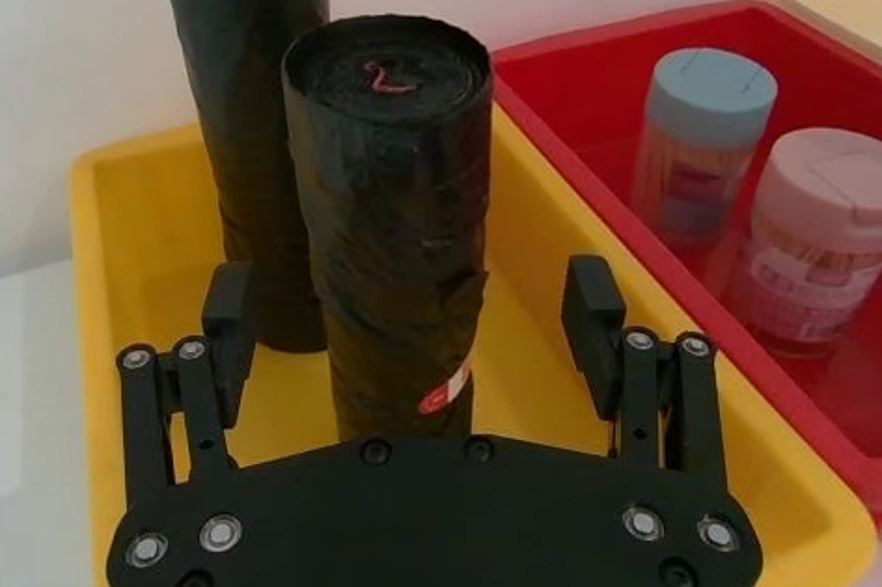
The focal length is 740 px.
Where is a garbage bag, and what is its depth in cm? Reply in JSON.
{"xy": [386, 92], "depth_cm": 15.6}
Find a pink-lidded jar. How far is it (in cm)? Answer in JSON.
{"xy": [840, 194], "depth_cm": 25.0}
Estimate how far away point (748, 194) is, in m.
0.368
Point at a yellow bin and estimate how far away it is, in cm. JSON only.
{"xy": [142, 194], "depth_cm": 31.6}
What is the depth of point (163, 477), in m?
0.126
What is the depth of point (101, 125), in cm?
32.0
